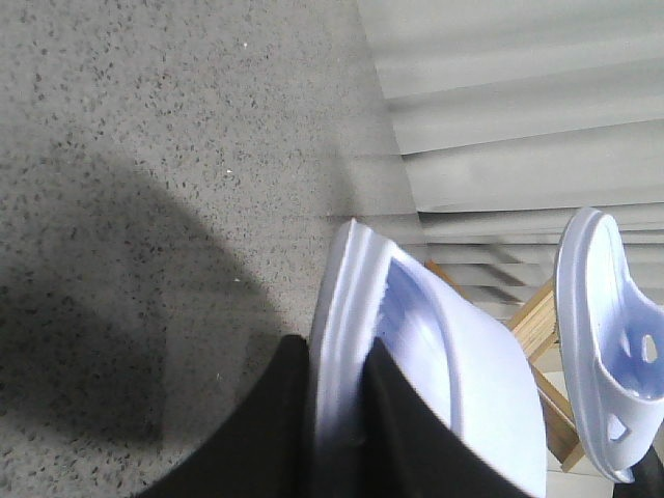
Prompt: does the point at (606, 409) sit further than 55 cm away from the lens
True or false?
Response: False

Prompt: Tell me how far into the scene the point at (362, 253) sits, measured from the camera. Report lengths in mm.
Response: 105 mm

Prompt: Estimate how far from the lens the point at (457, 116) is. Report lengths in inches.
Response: 27.6 in

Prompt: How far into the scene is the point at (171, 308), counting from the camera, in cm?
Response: 23.4 cm

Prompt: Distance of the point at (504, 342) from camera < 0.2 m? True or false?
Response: True

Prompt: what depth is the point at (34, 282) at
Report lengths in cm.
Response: 16.6 cm

